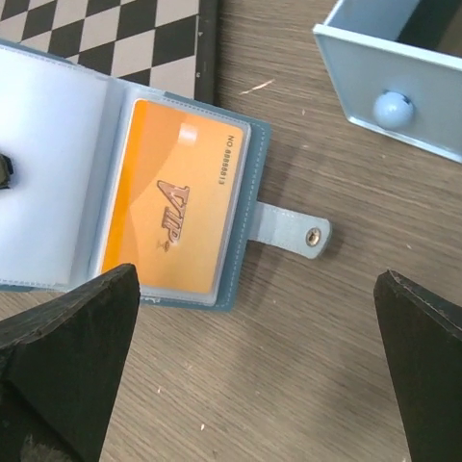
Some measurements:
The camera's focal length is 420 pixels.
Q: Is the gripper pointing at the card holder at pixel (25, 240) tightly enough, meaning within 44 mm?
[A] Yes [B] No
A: B
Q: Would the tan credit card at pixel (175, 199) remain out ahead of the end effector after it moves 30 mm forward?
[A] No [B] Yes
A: B
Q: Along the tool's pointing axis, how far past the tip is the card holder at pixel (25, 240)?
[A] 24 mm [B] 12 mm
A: A
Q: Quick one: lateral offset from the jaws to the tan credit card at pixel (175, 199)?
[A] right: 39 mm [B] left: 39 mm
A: B
